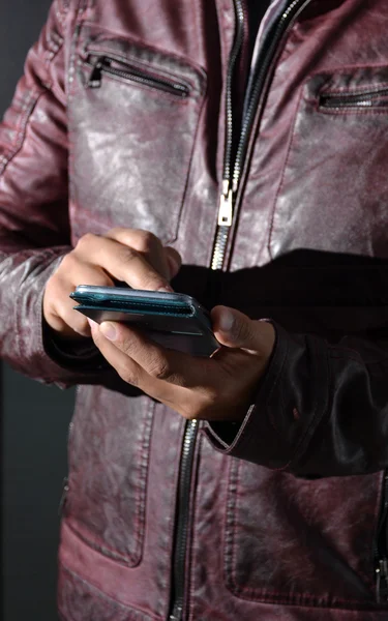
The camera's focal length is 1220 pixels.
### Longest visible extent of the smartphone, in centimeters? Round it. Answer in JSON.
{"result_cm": 13}

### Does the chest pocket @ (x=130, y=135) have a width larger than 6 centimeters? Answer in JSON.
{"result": true}

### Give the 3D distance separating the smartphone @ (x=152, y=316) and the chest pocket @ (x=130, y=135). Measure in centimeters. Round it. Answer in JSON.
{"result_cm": 42}

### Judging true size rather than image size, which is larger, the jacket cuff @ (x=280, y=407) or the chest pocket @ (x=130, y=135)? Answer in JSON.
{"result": "chest pocket"}

